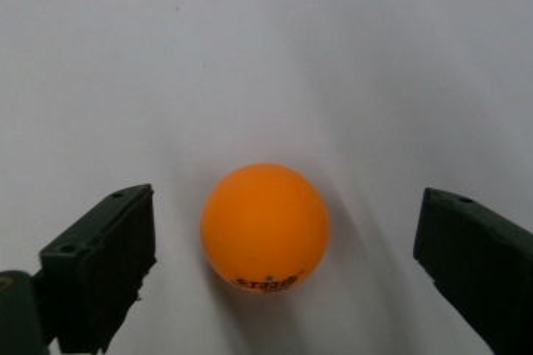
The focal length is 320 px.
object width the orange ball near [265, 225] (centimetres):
3.8
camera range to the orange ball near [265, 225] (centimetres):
8.7
